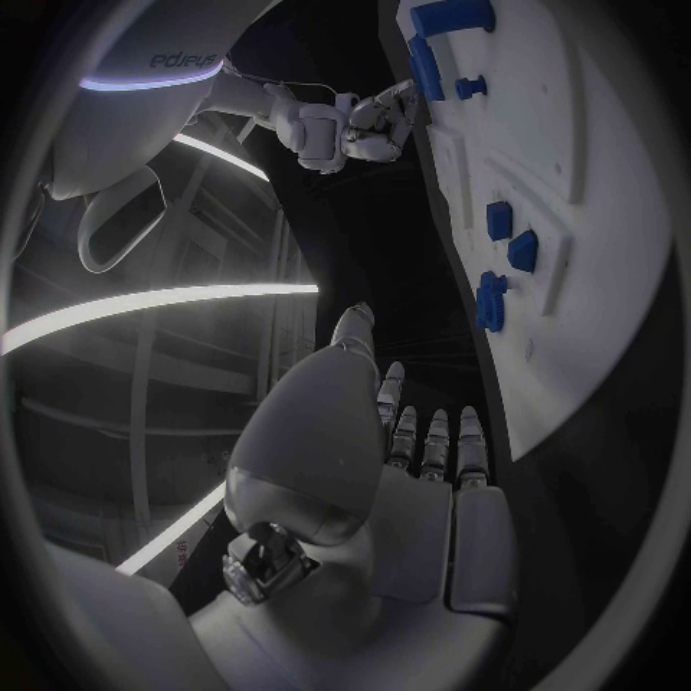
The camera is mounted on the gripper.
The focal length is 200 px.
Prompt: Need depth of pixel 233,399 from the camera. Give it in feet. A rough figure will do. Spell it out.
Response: Seven feet

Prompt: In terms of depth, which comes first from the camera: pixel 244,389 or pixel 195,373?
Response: Pixel 195,373

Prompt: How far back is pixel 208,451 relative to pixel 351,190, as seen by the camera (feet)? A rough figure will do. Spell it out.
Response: Two feet

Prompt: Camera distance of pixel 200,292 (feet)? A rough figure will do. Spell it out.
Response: Four feet

